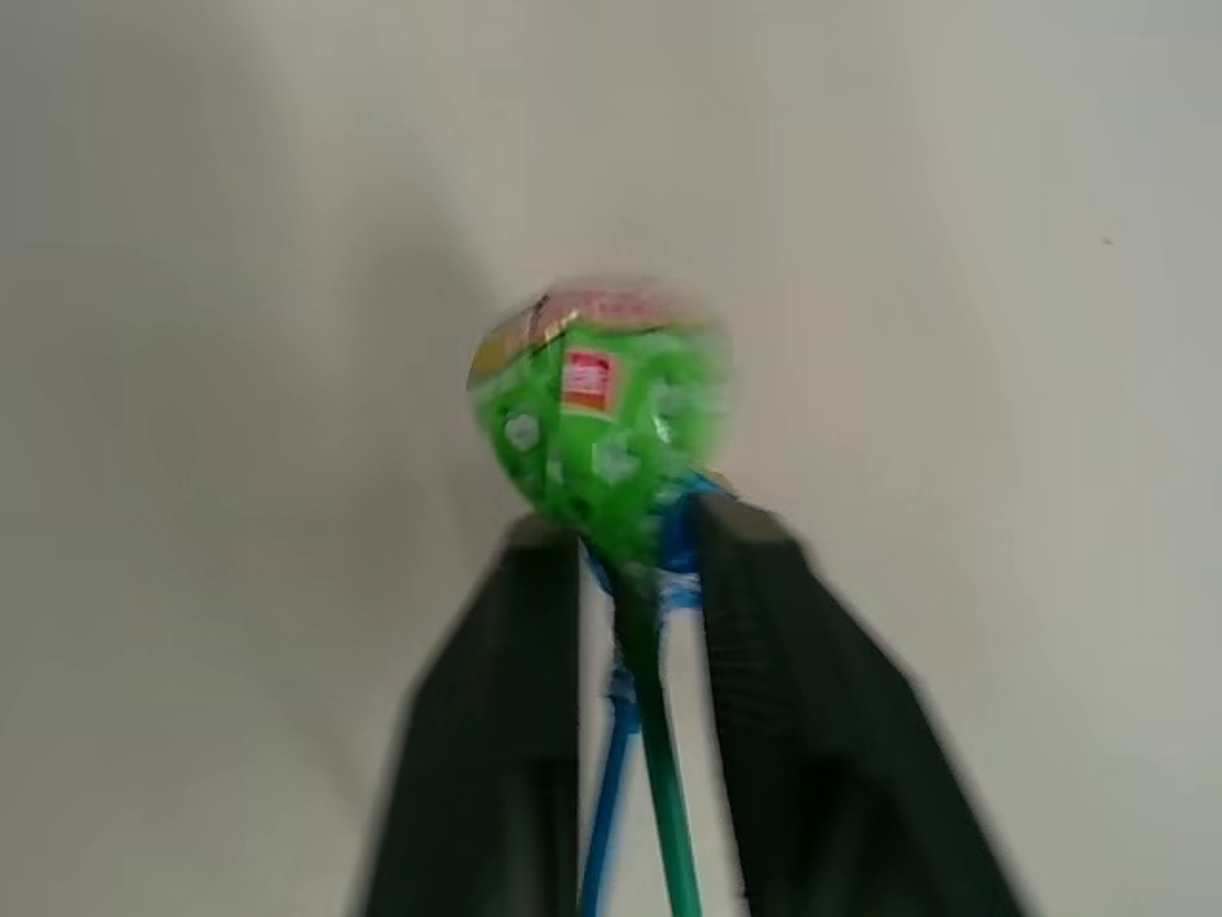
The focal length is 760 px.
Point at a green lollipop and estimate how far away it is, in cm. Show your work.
Location: (596, 390)
Edge pixels: (481, 344), (705, 460)
Apparent span = √((705 − 481)² + (460 − 344)²) = 252 px
Actual span ≈ 3.0 cm
Distance from the camera = focal length × actual span / apparent span = 760 × 3.0 / 252 = 9.0 cm
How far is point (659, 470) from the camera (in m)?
0.086
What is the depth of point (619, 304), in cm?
9.1
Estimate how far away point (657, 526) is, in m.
0.088
